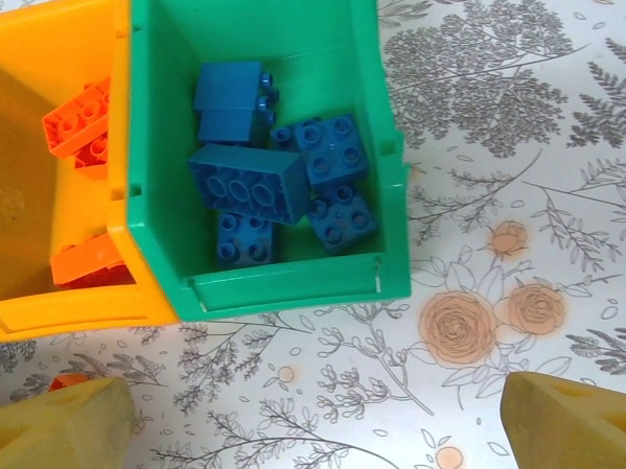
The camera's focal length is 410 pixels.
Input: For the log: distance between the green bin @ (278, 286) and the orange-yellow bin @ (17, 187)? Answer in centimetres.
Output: Approximately 18.6 cm
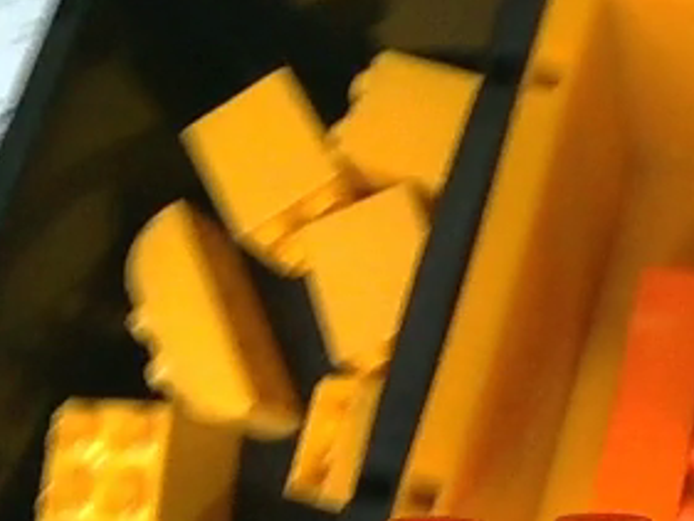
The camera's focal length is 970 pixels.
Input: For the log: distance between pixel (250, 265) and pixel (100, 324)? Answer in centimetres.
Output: Approximately 4.7 cm
